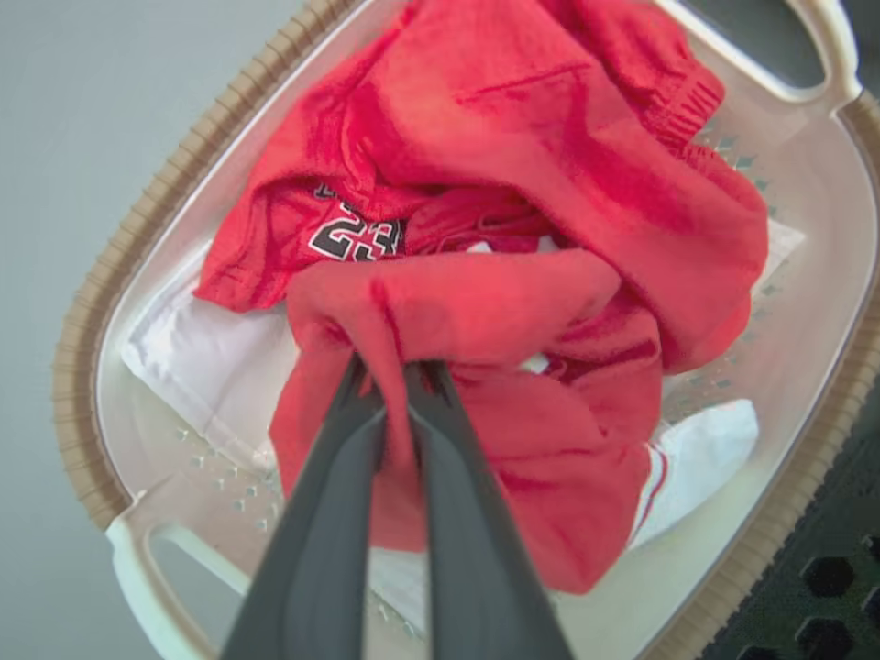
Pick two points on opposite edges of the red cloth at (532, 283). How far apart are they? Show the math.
Real span ≈ 19.1 cm
Edge pixels: (270, 140), (689, 368)
Span in pixels = √((689 − 270)² + (368 − 140)²) = 477 px
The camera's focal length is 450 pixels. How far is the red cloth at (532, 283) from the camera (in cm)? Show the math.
Distance from the camera = focal length × real span ÷ span in pixels = 450 × 19.1 ÷ 477 = 18.0 cm
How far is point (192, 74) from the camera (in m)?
0.324
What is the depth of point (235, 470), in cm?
19.4
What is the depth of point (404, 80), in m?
0.172
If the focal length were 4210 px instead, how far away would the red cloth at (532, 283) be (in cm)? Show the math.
Distance from the camera = focal length × real span ÷ span in pixels = 4210 × 19.1 ÷ 477 = 168.6 cm
